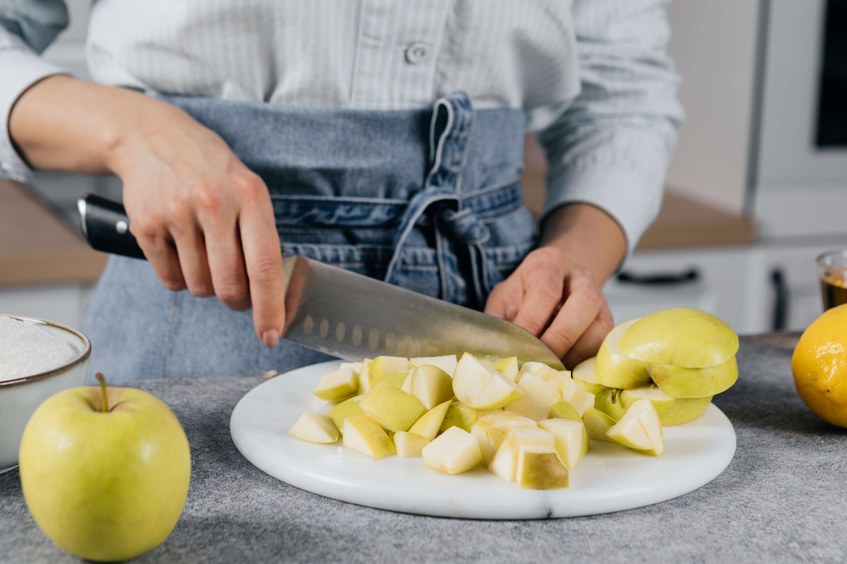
To grasp the knife, what opening width is needed, in cm? Roughly is fine. -> around 5 cm
larger object among the green apple at (679, 339) and the knife? -> the knife
Which of the knife and the round cutting board at (473, 486) is at the front, depth-wise? -> the round cutting board
What is the longest dimension of the round cutting board at (473, 486), in cm? Roughly is fine. -> around 26 cm
